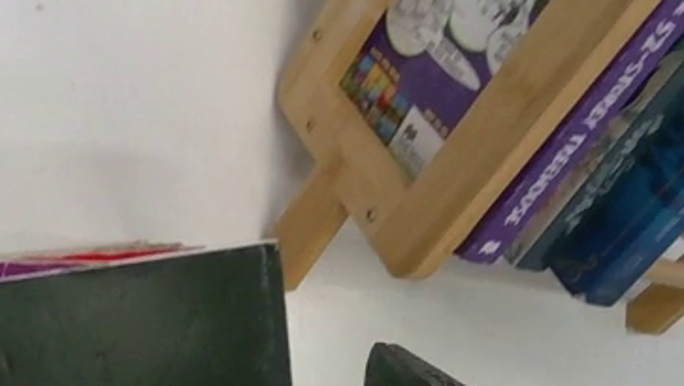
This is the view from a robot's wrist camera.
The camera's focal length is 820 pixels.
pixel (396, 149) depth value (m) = 0.404
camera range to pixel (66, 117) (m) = 0.372
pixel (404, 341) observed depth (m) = 0.506
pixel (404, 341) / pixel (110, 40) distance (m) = 0.250
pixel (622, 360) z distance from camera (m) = 0.651
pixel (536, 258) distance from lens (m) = 0.397
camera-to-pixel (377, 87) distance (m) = 0.418
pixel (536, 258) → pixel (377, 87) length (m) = 0.111
